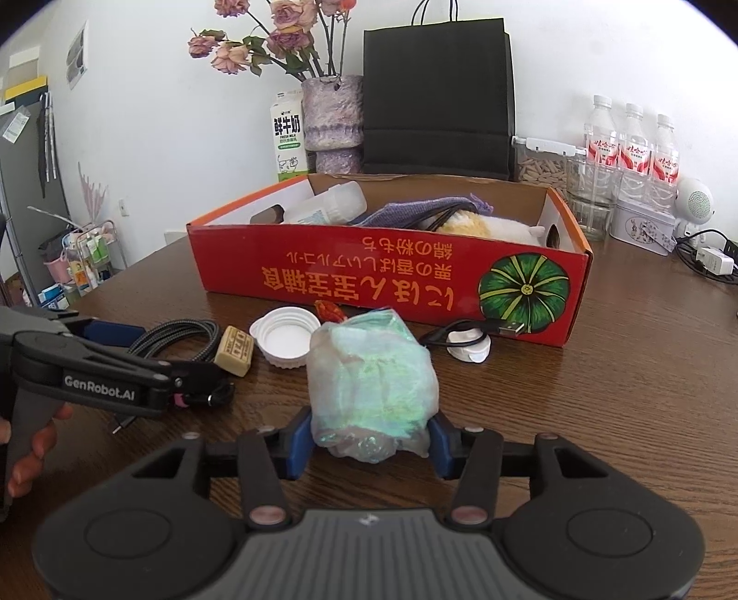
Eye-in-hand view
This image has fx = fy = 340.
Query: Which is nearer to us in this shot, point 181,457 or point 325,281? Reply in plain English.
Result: Point 181,457 is closer.
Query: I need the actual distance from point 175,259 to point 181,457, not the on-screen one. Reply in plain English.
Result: 43cm
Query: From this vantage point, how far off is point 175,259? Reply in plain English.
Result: 42cm or so.
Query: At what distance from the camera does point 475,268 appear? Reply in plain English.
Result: 20cm, roughly.
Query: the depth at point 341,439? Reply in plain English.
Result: Close to 11cm.
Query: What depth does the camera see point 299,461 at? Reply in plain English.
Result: It's about 10cm away.
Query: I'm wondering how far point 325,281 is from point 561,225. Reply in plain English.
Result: About 21cm, straight-line.
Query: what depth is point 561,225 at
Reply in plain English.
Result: About 26cm.
